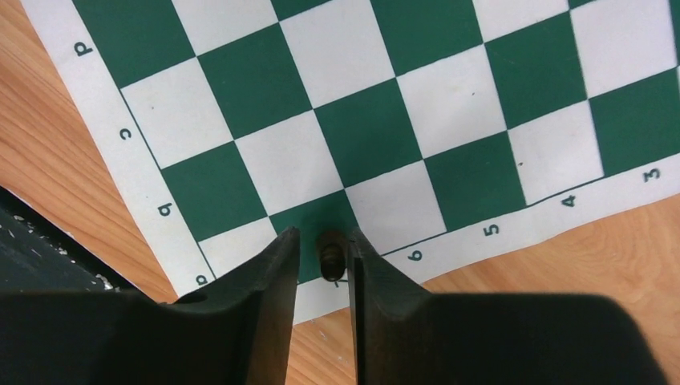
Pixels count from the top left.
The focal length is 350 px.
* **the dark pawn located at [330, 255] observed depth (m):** 0.145
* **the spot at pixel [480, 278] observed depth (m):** 0.167
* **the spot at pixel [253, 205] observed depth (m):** 0.158
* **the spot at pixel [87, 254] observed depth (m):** 0.166
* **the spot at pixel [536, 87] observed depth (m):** 0.144
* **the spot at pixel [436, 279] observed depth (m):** 0.167
